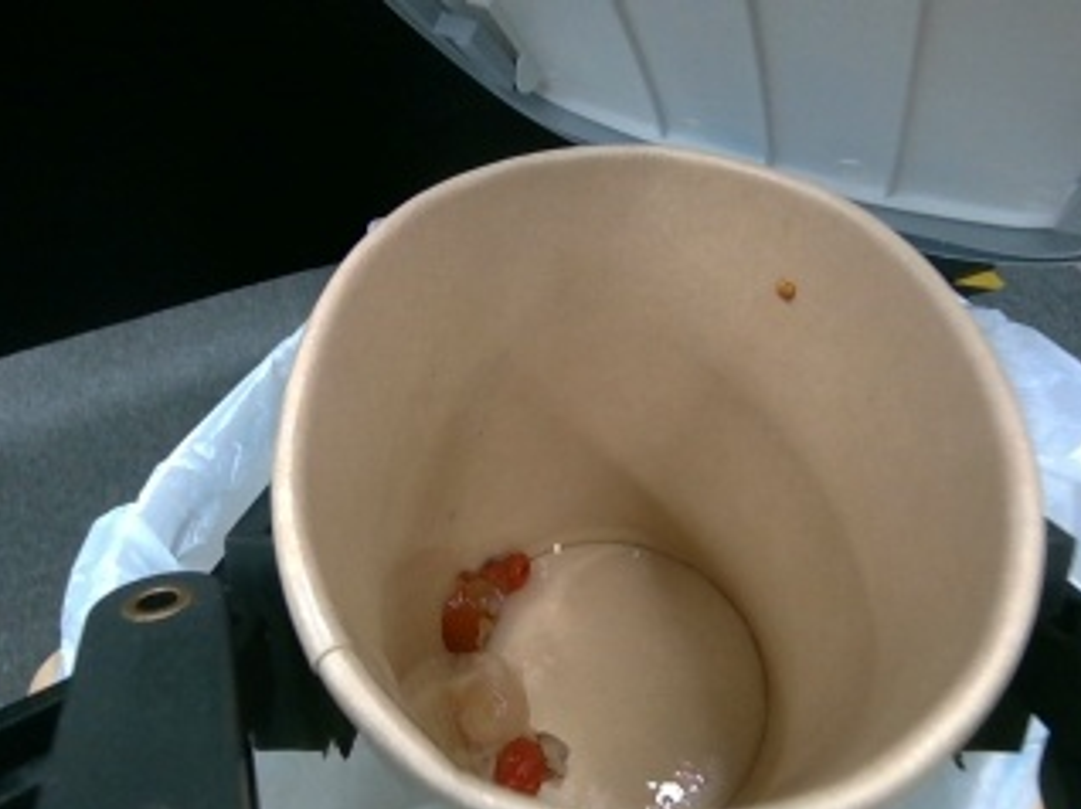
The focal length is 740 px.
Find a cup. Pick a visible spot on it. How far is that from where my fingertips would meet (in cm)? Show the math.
Where the fingertips would meet: pixel (606, 450), depth ≈ 11.2 cm
Cup: pixel (644, 365), depth ≈ 13.6 cm
Forward = object depth - fingertip depth = 13.6 - 11.2 = 2.4 cm
Right of the fingertips ≈ 0.9 cm
Down from the fingertips ≈ -1.4 cm
Straight-line distance = √(forward² + right² + down²) = √(2.4² + 0.9² + (-1.4)²) = 2.9 cm
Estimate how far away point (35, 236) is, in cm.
102.6
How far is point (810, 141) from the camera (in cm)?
18.6
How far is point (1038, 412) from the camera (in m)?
0.17
